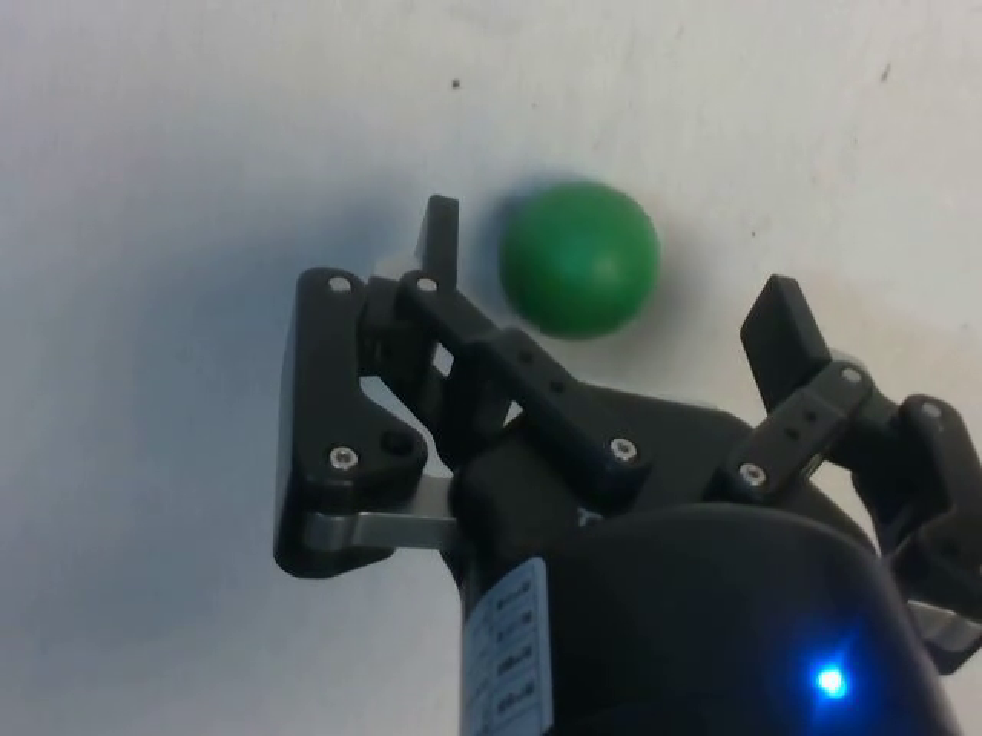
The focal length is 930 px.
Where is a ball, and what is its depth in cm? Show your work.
Position in the image: (579, 258)
Edge pixels: (497, 259), (659, 259)
Apparent size = 659 - 497 = 162 px
True size ≈ 4.3 cm
Depth = focal length × true size / apparent size = 930 × 4.3 / 162 = 24.7 cm
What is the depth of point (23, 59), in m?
0.241
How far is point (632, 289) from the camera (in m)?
0.246
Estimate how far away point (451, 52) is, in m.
0.244
